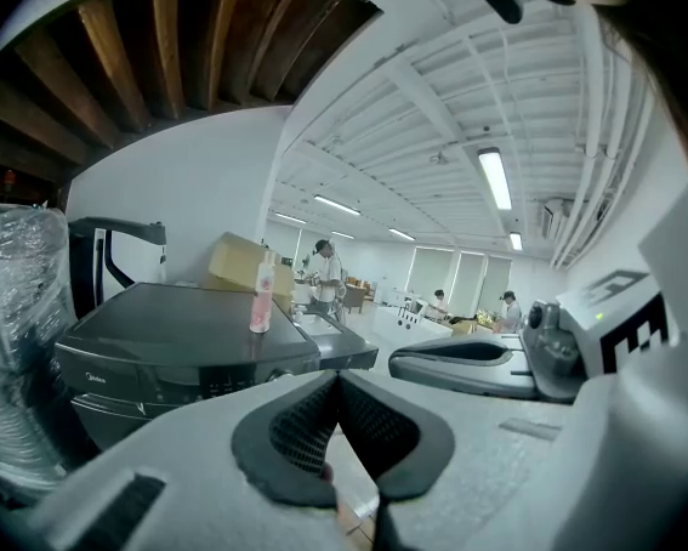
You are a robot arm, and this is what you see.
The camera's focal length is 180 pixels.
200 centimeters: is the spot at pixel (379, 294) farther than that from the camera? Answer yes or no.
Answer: Yes
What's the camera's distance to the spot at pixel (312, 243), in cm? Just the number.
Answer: 535.9
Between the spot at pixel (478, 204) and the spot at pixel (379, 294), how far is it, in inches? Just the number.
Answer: 137.7
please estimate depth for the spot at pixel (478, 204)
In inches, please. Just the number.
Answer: 103.4
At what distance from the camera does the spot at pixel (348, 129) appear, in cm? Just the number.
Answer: 182.3
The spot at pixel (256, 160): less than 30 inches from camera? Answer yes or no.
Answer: No
